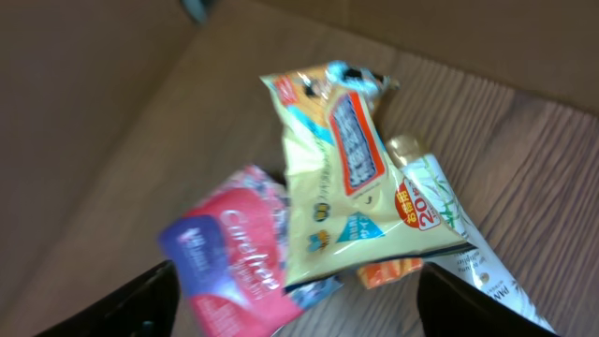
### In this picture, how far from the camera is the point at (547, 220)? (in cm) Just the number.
26.8

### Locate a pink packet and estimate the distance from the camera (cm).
(228, 257), 26.1 cm

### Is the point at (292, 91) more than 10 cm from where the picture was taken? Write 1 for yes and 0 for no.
1

